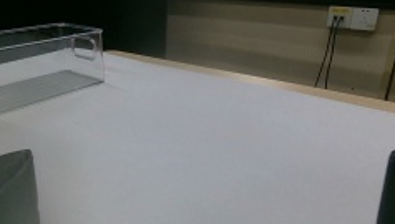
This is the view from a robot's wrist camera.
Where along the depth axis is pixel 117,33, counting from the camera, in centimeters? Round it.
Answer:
roughly 118 cm
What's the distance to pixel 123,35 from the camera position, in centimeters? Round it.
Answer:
roughly 121 cm
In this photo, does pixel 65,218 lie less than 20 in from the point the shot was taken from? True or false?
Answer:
true
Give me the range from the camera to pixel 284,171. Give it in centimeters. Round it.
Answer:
roughly 29 cm
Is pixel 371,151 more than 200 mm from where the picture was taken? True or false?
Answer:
true
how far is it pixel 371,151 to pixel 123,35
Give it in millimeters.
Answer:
roughly 1007 mm
